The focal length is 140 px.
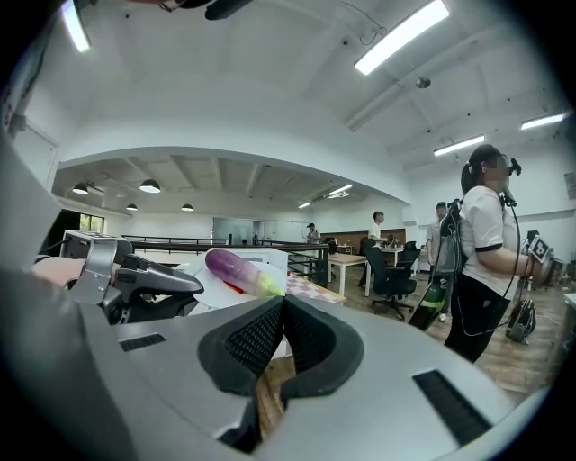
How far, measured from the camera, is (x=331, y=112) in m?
2.209

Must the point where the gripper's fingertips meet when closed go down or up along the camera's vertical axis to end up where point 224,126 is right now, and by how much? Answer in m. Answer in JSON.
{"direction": "up", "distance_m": 1.470}

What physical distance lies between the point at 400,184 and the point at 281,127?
3776 millimetres

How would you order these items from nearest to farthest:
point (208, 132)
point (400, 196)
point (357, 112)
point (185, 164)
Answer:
1. point (208, 132)
2. point (357, 112)
3. point (400, 196)
4. point (185, 164)

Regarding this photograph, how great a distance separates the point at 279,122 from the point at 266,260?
2197 mm

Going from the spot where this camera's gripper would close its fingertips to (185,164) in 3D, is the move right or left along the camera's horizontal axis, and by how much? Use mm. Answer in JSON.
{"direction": "left", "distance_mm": 3671}

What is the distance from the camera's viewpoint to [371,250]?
1.924m

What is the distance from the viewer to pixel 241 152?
1.601 m

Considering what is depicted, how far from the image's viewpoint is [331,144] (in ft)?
7.344

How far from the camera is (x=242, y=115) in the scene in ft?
5.393

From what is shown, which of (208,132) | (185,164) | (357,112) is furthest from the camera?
(185,164)

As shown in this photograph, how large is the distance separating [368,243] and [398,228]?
333.3cm

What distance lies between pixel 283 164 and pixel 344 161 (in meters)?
1.246

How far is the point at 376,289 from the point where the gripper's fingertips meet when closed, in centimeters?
225.6

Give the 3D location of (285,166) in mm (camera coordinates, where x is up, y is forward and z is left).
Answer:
(954, 1964, 9)

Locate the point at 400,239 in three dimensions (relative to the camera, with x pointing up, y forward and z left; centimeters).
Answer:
(-39.0, 393.7, -396.4)

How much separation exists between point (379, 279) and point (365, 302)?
0.604 meters

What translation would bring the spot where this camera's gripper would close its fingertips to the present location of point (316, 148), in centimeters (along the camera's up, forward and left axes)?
(142.0, 197.7, -51.5)

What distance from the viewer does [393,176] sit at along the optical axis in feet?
10.207

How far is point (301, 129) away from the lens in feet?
6.630

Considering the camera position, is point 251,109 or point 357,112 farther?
point 357,112

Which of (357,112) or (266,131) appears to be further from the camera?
(357,112)

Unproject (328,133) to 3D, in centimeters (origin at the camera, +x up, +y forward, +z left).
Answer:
(183.2, 225.2, -82.1)

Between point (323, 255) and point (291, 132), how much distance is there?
201.7cm

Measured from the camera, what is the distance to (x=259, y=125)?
5.693 feet

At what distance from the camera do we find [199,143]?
1395mm

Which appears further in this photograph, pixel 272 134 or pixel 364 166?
pixel 364 166
